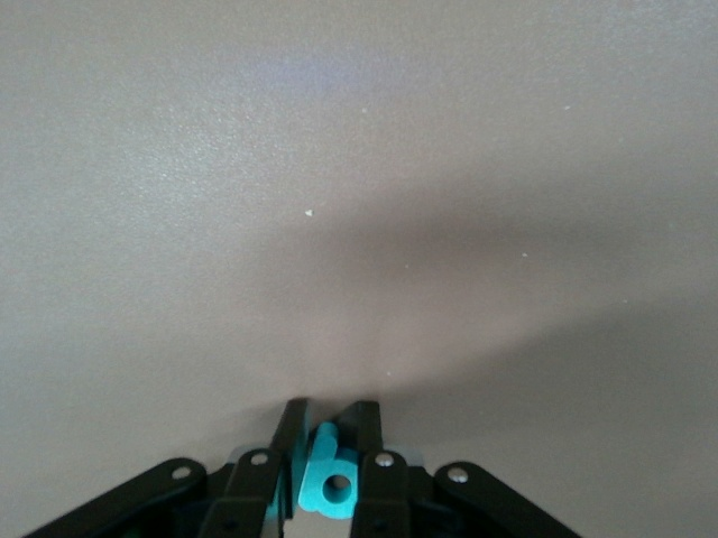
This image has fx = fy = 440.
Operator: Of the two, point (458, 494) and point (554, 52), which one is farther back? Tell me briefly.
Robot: Out of point (458, 494) and point (554, 52), the one further from the camera is point (554, 52).
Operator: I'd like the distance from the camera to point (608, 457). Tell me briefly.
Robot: From where the picture was taken, point (608, 457) is about 15 cm away.
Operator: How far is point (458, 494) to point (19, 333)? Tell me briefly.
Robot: A string stretched from point (458, 494) to point (19, 333) would measure 16 cm.
